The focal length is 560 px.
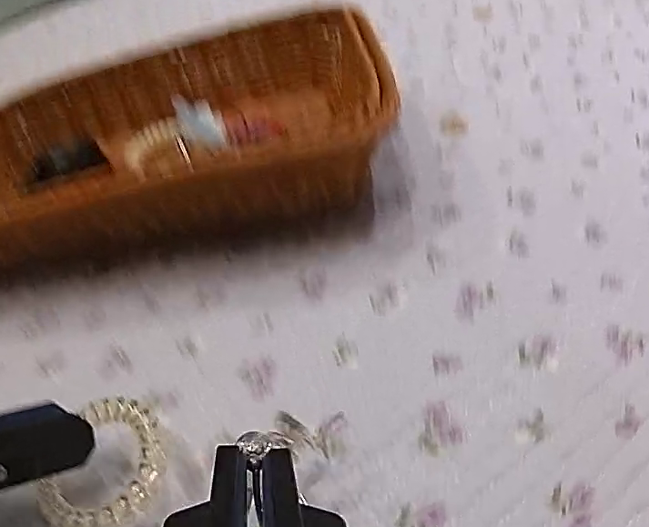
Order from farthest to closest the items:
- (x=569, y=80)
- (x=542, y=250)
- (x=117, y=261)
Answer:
1. (x=569, y=80)
2. (x=117, y=261)
3. (x=542, y=250)

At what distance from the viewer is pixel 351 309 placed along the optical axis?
23.1 cm

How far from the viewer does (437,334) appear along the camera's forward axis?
0.695ft

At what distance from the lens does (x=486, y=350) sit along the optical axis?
20.1cm

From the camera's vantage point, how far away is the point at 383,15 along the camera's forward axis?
1.789 ft

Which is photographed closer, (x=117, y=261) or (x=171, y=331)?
(x=171, y=331)

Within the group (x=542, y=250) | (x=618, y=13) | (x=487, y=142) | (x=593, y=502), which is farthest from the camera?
(x=618, y=13)

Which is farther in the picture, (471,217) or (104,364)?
(471,217)

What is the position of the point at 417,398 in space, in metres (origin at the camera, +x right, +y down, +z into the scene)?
(0.033, 0.046, 0.191)

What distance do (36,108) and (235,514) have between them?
0.391m

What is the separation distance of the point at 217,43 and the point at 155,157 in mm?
105

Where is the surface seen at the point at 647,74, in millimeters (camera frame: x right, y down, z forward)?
(262, -156, 377)

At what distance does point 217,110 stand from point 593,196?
0.829 feet

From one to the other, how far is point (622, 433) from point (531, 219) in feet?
0.394

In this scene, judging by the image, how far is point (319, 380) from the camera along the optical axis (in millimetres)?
204

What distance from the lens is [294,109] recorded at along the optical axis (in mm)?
360

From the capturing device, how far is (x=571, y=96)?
368 mm

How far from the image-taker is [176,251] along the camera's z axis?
0.934 ft

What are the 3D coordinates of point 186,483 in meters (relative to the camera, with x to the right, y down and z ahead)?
(-0.047, 0.076, 0.178)

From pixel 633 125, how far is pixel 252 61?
0.262 m

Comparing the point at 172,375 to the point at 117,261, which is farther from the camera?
the point at 117,261

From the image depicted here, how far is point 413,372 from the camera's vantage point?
199 mm

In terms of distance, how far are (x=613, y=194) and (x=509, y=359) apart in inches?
5.14
